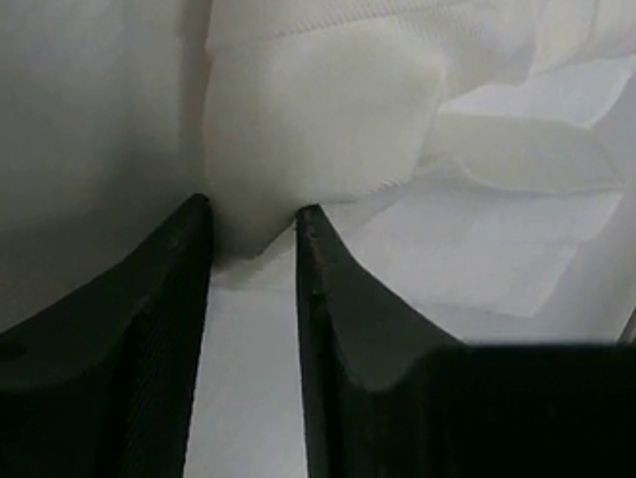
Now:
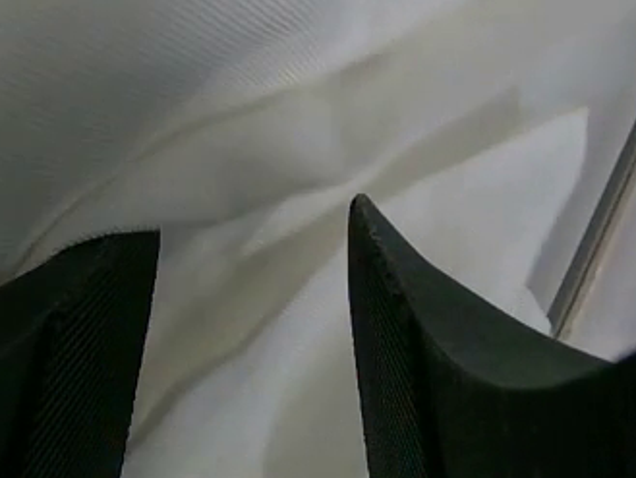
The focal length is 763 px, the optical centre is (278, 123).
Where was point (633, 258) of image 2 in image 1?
out of view
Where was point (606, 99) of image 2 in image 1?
out of view
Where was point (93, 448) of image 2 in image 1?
on the gripper
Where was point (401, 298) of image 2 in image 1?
on the gripper
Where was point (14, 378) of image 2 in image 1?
on the gripper
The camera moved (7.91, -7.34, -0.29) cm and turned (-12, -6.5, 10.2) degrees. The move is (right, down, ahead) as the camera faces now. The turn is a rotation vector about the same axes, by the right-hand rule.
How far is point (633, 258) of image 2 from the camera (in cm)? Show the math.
Match in image 1: out of view, so can't triangulate
Depth by eye ≈ 40.5 cm
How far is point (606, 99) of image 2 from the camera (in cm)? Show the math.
Match in image 1: out of view, so can't triangulate
Depth by eye ≈ 33.7 cm
